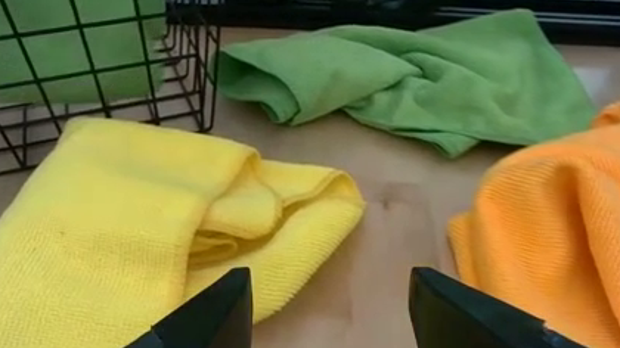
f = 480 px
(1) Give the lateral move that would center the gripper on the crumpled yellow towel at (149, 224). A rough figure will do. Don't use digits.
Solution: seven centimetres to the left
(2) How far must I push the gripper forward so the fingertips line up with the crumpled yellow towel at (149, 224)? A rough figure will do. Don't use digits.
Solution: ten centimetres
